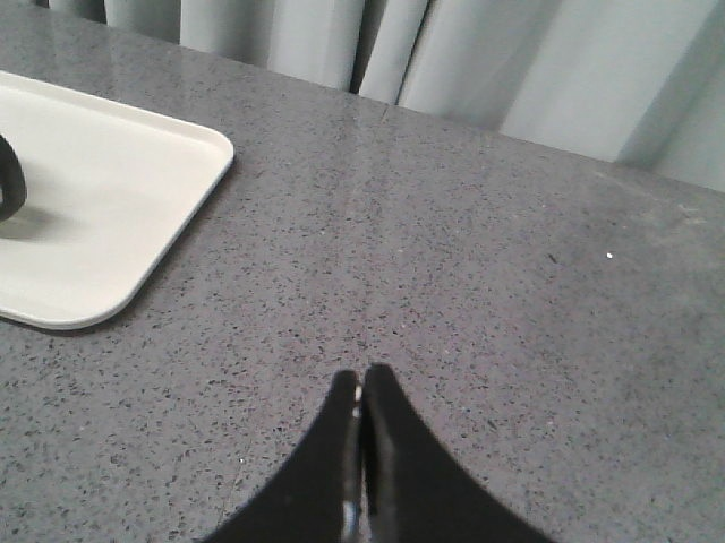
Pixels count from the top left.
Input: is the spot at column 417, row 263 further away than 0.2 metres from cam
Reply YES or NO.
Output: YES
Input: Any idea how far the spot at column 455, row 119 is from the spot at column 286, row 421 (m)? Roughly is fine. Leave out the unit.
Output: 0.41
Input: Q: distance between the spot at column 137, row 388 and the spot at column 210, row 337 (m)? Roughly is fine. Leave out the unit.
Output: 0.05
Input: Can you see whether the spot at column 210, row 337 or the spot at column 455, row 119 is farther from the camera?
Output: spot at column 455, row 119
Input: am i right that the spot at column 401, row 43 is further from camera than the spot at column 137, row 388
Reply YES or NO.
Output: YES
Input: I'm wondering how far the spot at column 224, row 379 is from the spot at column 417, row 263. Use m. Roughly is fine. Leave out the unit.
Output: 0.16
